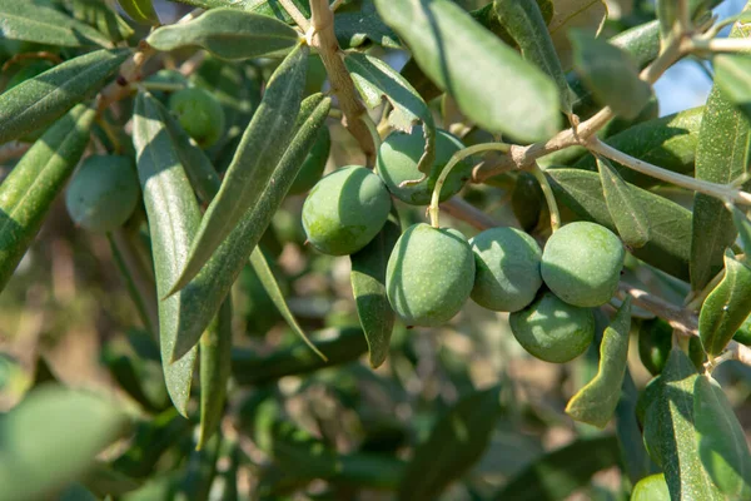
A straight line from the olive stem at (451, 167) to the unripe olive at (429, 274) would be 0.03 metres long.
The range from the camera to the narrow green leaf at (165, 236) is 0.26 metres.
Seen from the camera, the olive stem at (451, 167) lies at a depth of 0.25 metres.
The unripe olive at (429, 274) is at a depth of 0.24 metres.
